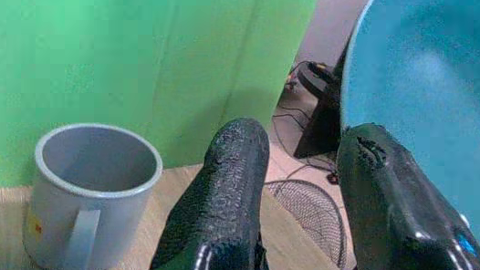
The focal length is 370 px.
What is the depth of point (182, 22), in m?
0.351
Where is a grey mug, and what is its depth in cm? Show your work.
Location: (90, 193)
Edges: (35, 181), (137, 226)
Size in the image = sqrt((137 - 35)**2 + (226 - 181)**2) = 111 px
Actual size ~ 8.1 cm
Distance = focal length * actual size / size in the image = 370 * 8.1 / 111 = 27.0 cm
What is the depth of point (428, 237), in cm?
6.0
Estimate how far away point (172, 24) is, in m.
0.345
